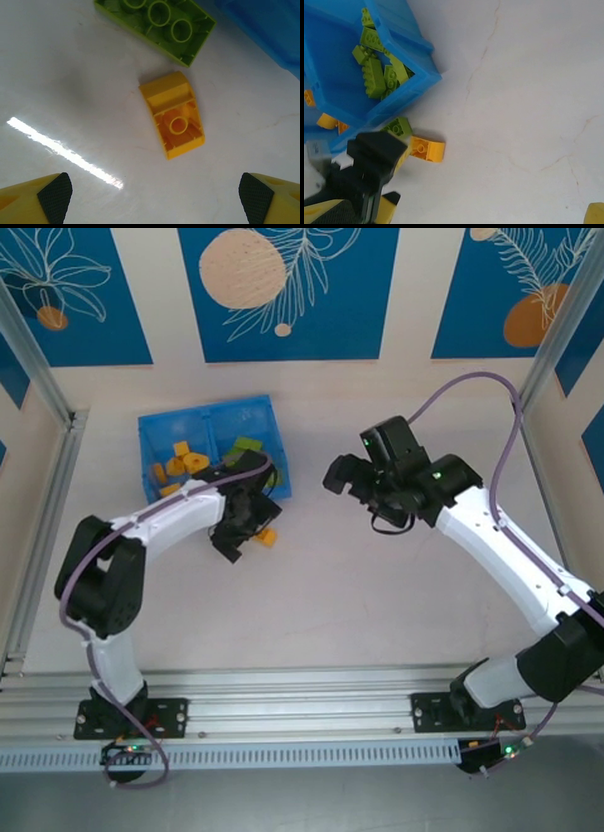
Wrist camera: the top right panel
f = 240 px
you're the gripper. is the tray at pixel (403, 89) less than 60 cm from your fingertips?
Yes
